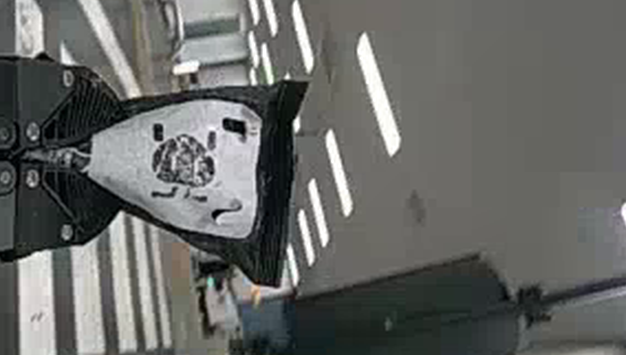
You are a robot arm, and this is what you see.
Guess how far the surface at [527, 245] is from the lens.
approx. 288.3 centimetres
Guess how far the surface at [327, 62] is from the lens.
approx. 581.6 centimetres
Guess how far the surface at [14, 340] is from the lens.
approx. 206.9 centimetres
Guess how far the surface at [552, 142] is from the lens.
approx. 255.5 centimetres
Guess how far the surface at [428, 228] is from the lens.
approx. 402.7 centimetres
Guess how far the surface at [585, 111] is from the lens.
approx. 230.9 centimetres
